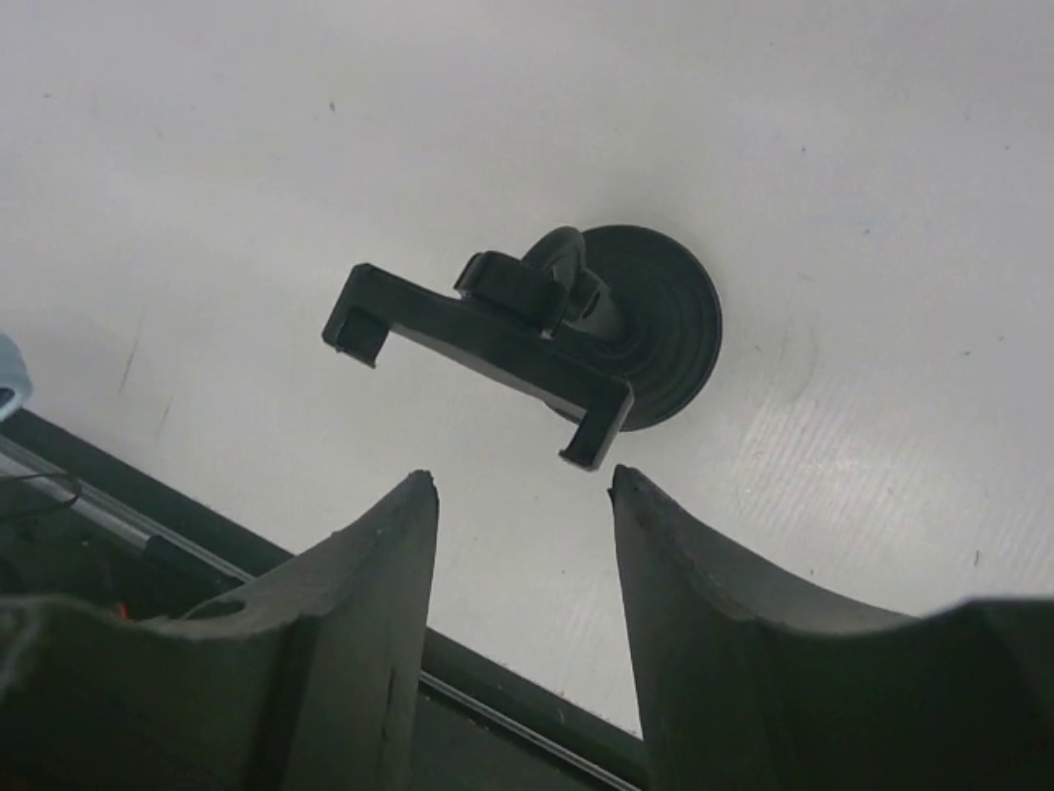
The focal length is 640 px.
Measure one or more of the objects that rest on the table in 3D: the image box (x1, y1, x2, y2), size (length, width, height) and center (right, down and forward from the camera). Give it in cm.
- black phone holder: [323, 226, 721, 470]; [9.5, 8.9, 21.2]; [3.3, -3.8, 25.2] cm

